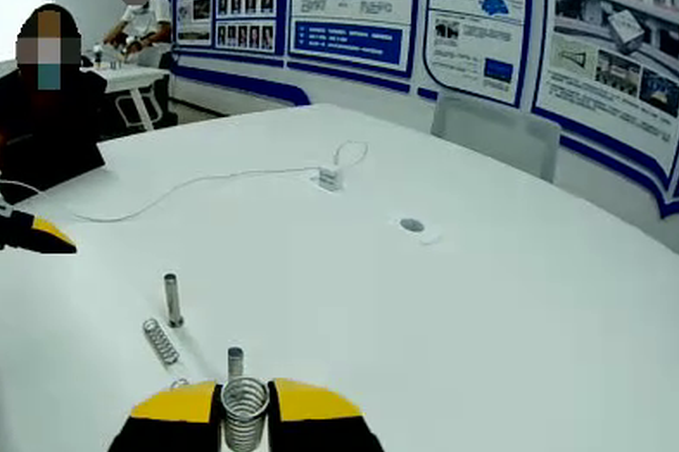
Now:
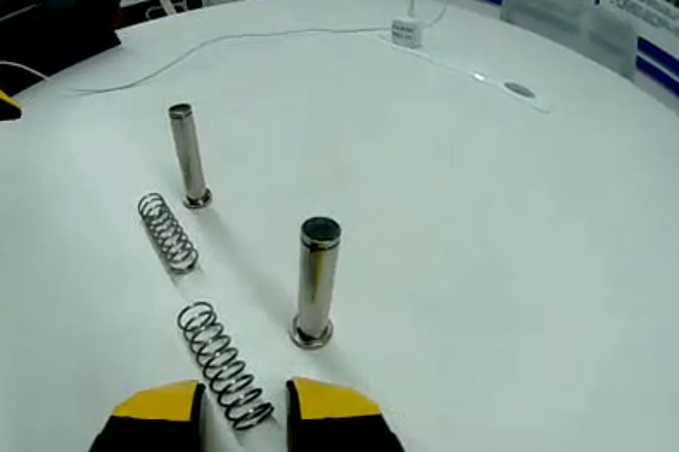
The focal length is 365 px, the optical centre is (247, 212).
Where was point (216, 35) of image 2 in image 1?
[183, 170]
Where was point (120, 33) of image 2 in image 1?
[102, 149]
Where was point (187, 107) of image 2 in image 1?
[174, 276]
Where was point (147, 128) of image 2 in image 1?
[138, 263]
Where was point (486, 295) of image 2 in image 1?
[332, 380]
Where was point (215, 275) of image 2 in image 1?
[189, 367]
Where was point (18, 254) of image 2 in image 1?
[65, 347]
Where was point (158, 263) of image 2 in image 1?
[156, 358]
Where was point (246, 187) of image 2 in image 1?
[203, 315]
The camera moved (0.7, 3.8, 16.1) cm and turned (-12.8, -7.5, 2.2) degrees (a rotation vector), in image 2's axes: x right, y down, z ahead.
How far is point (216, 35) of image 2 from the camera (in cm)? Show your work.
Same point in image 1: (183, 170)
Lens distortion: too large to triangulate
Depth ≈ 50.9 cm
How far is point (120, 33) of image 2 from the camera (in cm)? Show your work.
Same point in image 1: (102, 149)
Lens distortion: too large to triangulate
Depth ≈ 64.0 cm
